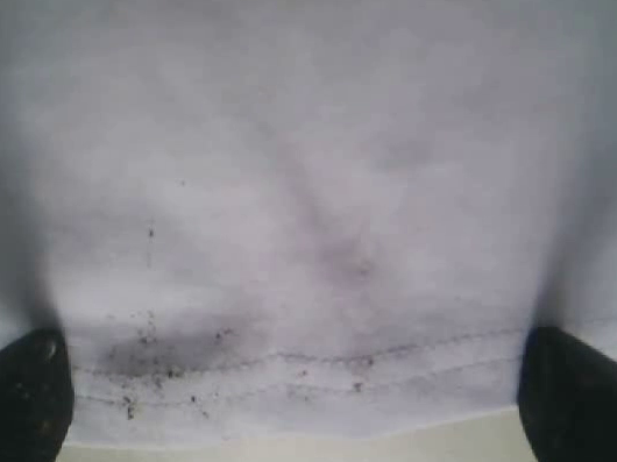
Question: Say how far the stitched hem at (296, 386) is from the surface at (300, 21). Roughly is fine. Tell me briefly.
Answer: Around 75mm, point to point.

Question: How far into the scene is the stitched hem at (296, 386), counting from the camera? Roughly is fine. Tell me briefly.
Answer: Roughly 125mm from the viewpoint.

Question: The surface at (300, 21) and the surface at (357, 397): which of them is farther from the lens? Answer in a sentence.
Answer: I think the surface at (357, 397).

